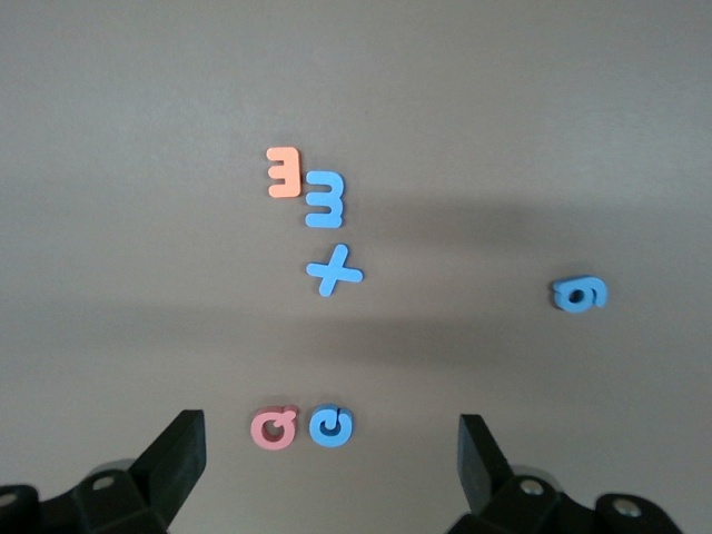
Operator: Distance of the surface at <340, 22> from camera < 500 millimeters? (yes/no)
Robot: yes
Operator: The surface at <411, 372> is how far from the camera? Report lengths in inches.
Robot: 12.6 inches
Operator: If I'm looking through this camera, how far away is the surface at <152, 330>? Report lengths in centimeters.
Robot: 31.1 centimeters
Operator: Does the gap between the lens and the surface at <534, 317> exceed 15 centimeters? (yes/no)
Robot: yes
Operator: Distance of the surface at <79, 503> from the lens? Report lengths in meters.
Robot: 0.103 meters
